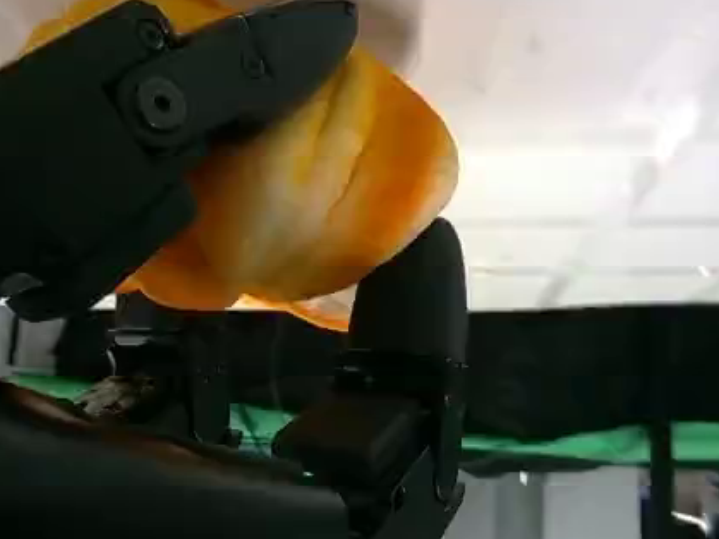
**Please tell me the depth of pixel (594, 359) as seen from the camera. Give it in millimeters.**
709 millimeters

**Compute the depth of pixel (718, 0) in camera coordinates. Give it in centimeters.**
14.1 centimeters

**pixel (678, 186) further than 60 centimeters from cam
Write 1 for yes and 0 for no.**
0

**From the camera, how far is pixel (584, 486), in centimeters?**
151.2 centimeters

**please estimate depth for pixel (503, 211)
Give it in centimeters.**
27.0 centimeters

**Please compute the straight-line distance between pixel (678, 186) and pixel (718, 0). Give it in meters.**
0.109 meters

